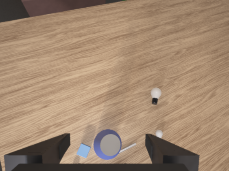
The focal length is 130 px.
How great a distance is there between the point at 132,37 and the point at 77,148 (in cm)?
41.0

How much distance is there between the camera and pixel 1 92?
354 mm

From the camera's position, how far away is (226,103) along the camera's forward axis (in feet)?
1.423

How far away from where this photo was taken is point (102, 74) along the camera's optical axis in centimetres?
41.5

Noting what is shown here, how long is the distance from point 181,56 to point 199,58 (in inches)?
2.85

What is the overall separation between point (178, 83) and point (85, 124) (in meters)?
0.329

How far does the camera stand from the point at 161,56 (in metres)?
0.476

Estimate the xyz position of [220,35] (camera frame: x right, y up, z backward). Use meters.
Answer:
(0.470, 0.221, -0.567)

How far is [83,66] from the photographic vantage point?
417mm

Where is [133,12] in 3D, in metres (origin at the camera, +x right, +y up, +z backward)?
(0.079, 0.302, -0.545)

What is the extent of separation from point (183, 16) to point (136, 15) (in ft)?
0.742

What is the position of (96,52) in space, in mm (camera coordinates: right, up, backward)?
(-60, 111, -444)

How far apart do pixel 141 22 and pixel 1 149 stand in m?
0.590

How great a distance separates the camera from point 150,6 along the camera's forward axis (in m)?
0.576

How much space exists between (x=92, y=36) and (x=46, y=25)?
160 mm

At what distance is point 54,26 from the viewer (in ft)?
1.514

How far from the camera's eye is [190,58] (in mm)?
492

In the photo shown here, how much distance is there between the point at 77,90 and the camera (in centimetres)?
38.3
